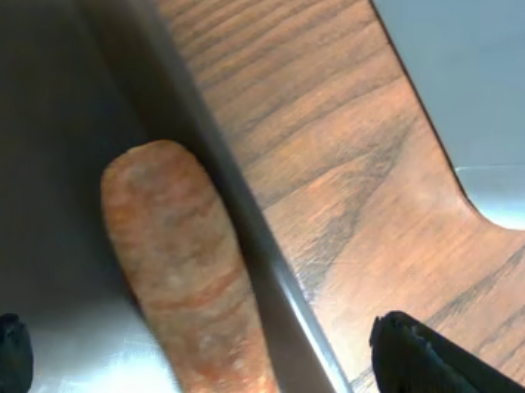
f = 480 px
In this picture, how far from the camera is the carrot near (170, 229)? No need to be exact. Around 4 inches.
